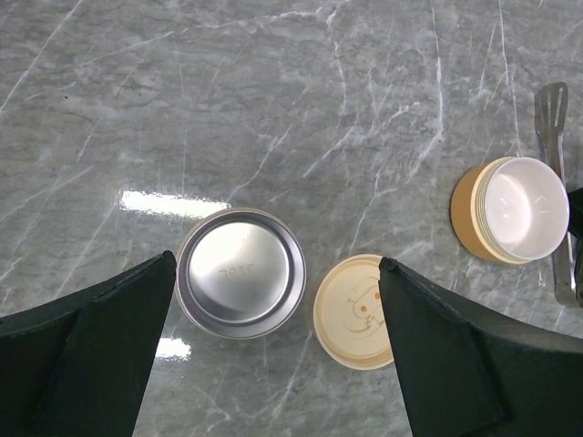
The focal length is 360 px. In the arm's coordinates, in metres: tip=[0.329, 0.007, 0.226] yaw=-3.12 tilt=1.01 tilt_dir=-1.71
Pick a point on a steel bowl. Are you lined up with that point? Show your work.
Steel bowl: pixel (241, 263)
Where the gripper would land if lowered vertically: (235, 261)
Gap right in the picture ≈ 0.006 m
Gap up in the picture ≈ -0.001 m
Picture right, in the arm's axes = (cos(yaw), sin(yaw)) = (cos(-3.12), sin(-3.12)) = (-1.000, -0.022)
Picture up, in the arm's axes = (-sin(yaw), cos(yaw)) = (0.022, -1.000)
Move = gap right * picture right + gap up * picture up = 0.006 * (-1.000, -0.022) + (-0.001) * (0.022, -1.000) = (-0.006, 0.001) m
Goal = tip + move = (0.329, 0.007) + (-0.006, 0.001) = (0.323, 0.008) m
Length of the move = sqrt((-0.006)^2 + 0.001^2) = 0.006 m
Lined up (within 0.02 m)? 0.006 < 0.02, so yes
